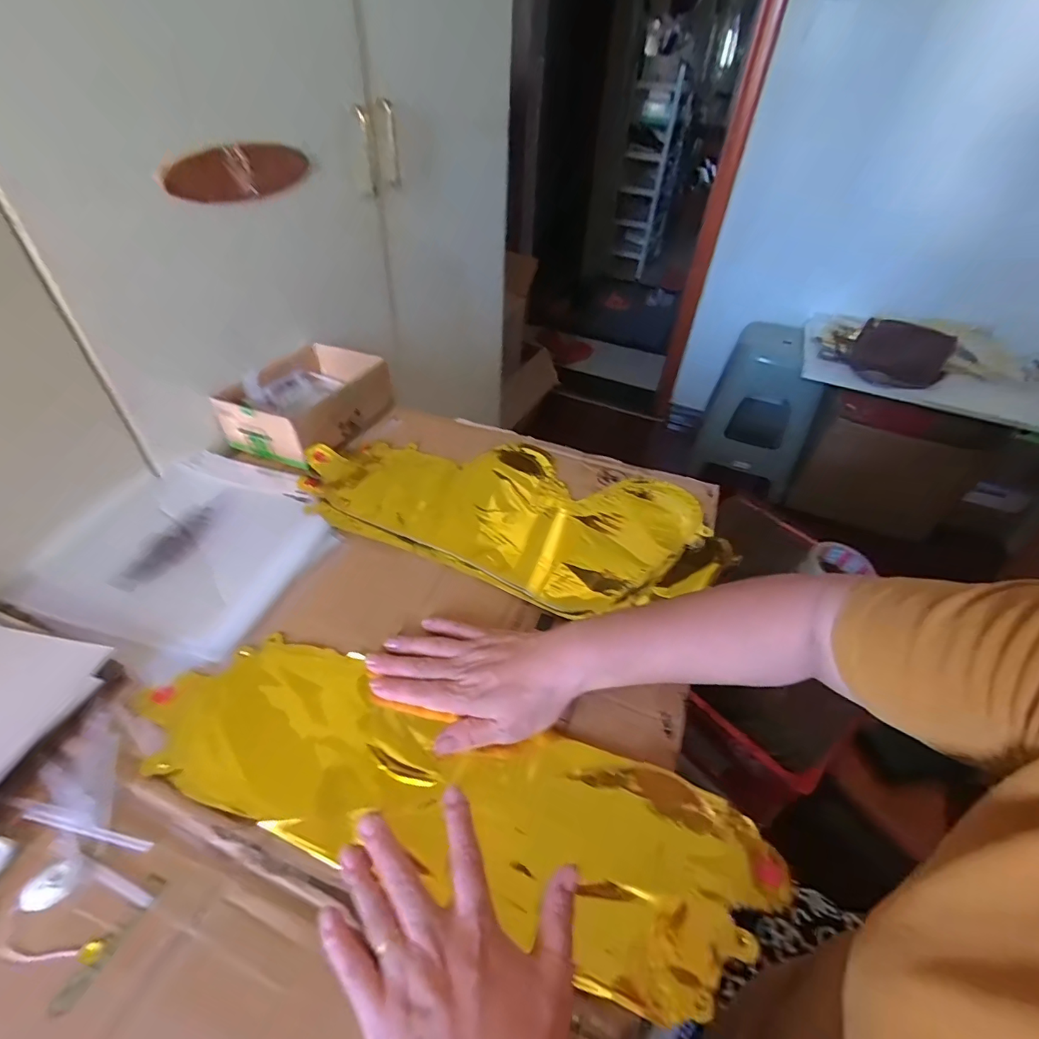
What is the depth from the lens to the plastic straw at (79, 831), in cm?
30.3
